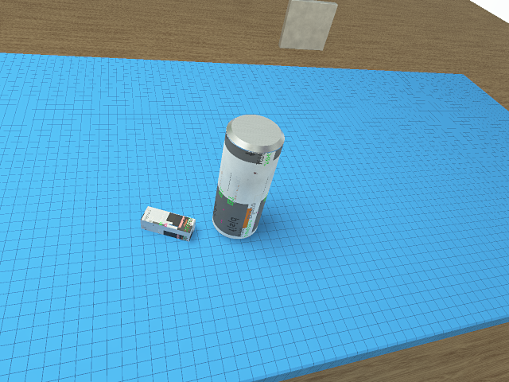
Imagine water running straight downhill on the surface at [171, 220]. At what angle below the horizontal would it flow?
About 0°.
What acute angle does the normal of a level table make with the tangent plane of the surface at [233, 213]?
About 0°.
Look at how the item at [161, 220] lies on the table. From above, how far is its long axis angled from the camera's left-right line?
About 11°.
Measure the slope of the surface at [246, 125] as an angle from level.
About 0°.
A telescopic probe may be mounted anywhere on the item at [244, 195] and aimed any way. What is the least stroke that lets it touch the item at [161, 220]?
About 2.0 centimeters.
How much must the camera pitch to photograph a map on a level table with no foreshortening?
About 45°.
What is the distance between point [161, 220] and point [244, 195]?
About 9.9 centimeters.
